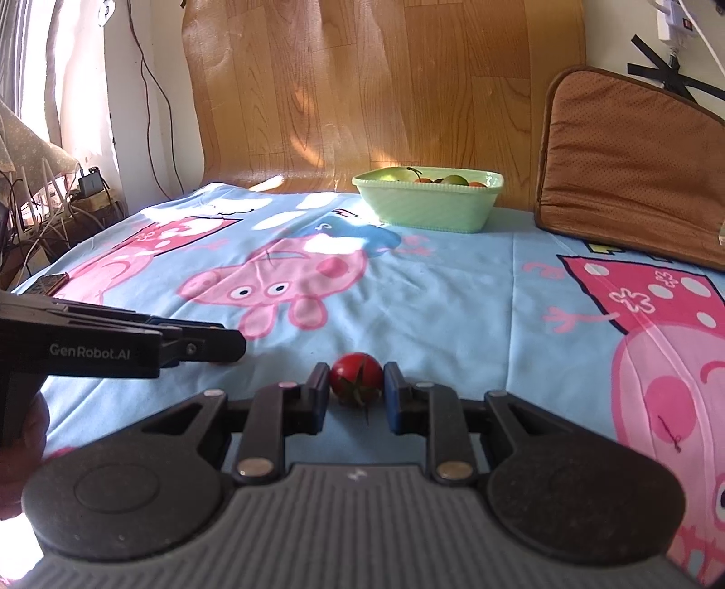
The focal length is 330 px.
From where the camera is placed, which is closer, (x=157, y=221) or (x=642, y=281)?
(x=642, y=281)

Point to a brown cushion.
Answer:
(634, 168)

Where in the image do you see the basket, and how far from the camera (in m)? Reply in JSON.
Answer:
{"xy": [430, 200], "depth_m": 0.341}

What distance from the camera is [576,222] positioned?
0.352m

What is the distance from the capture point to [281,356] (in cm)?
19.2

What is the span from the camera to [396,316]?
22.0 centimetres

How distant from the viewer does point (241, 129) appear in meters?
0.624

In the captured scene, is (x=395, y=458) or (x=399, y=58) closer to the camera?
(x=395, y=458)

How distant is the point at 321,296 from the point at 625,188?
47.5cm

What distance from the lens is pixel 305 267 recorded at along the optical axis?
297 millimetres

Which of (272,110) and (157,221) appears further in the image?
(272,110)

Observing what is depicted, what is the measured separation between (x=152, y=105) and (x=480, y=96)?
0.753m

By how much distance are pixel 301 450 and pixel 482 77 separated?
0.506 metres

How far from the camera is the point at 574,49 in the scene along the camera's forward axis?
0.999 ft

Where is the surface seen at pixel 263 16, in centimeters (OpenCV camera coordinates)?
(-16.8, -51.4, 46.2)

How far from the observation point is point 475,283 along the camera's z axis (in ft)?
0.814

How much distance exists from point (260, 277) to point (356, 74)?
0.395m

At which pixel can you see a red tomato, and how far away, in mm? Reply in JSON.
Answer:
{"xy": [355, 377], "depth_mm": 134}

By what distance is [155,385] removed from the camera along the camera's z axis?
0.578 feet

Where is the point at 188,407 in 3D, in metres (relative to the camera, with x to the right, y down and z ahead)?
(-0.043, 0.030, 0.076)
